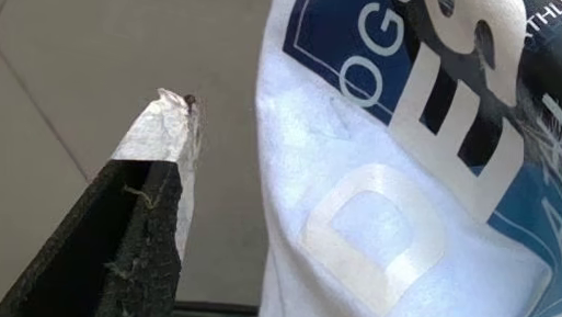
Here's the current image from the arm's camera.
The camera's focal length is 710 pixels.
viewer distance to the spot at (90, 253): 9.3 cm
depth to the blue chest logo near (480, 21): 16.1 cm
the spot at (522, 26) z-depth: 14.9 cm
3D dist the blue chest logo near (480, 21) to the spot at (495, 275): 6.8 cm
depth of the spot at (389, 176): 21.1 cm
the spot at (9, 125) z-depth: 101.4 cm
closer to camera (the spot at (432, 242) vs the spot at (135, 187)): the spot at (135, 187)
